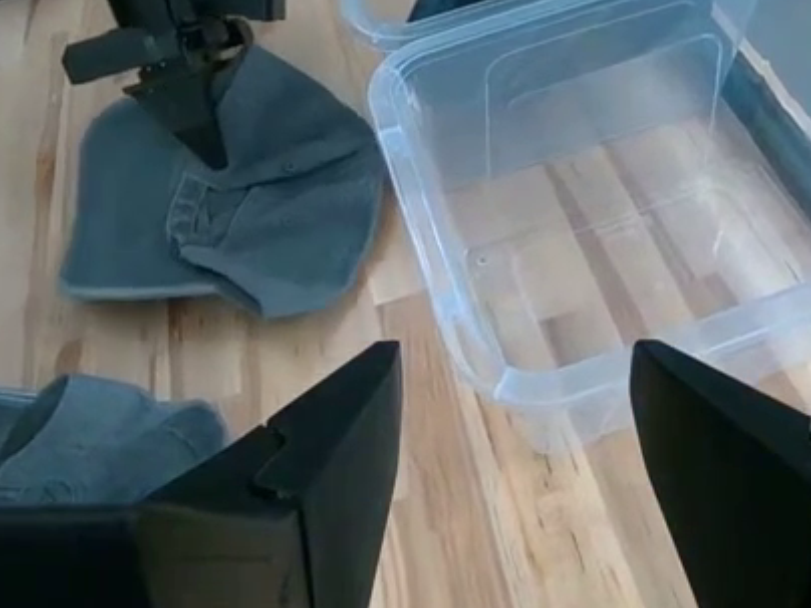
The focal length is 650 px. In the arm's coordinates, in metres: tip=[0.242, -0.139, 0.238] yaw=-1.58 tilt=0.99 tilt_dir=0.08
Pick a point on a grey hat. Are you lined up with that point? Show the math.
Grey hat: at (249, 231)
Where the gripper would land if lowered straight down: (553, 596)
Gap right in the image ≈ -0.186 m
Gap up in the image ≈ 0.219 m
Image right, in the arm's axes = (cos(yaw), sin(yaw)) = (cos(-1.58), sin(-1.58)) = (-0.009, -1.000)
Image up, in the arm's axes = (-sin(yaw), cos(yaw)) = (1.000, -0.009)
Move = gap right * image right + gap up * image up = -0.186 * (-0.009, -1.000) + 0.219 * (1.000, -0.009) = (0.221, 0.184) m
Target = tip + move = (0.242, -0.139) + (0.221, 0.184) = (0.463, 0.045) m
Distance to move = sqrt(0.221^2 + 0.184^2) = 0.288 m
Lined up (within 0.02 m)? 0.288 >= 0.02, so no
